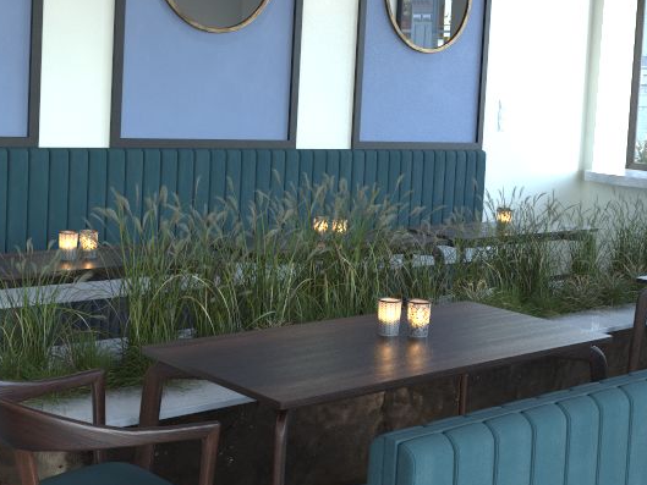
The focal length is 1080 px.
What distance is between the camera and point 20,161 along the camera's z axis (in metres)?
5.82

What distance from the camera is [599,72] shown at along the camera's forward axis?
8807 mm

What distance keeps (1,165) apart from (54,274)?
1852mm

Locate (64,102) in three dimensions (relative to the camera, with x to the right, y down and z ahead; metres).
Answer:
(-1.39, -0.77, 6.00)

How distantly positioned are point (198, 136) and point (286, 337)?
3.23 m

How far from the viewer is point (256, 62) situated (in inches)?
266

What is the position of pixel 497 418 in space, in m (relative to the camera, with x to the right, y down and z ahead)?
(0.33, 0.34, 2.09)

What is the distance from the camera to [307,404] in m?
3.09

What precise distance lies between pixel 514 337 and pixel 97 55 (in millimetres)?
3356

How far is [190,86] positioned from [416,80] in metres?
1.86

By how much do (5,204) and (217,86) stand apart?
58.0 inches

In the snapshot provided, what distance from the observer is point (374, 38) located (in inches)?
289

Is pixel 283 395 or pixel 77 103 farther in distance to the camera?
pixel 77 103

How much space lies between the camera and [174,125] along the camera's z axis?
6448mm

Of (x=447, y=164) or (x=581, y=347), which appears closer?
(x=581, y=347)

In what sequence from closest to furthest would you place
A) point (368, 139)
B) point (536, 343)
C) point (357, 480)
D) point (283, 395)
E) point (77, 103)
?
point (283, 395), point (536, 343), point (357, 480), point (77, 103), point (368, 139)

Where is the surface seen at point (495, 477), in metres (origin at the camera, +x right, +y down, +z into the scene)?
(0.33, 0.44, 2.06)

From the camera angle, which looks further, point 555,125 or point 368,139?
point 555,125

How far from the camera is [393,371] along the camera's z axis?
125 inches

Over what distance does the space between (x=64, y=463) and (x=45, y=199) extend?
2.65 m

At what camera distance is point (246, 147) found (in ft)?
22.2

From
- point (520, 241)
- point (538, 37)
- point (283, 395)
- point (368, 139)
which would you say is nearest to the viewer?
point (283, 395)

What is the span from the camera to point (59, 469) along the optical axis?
354cm
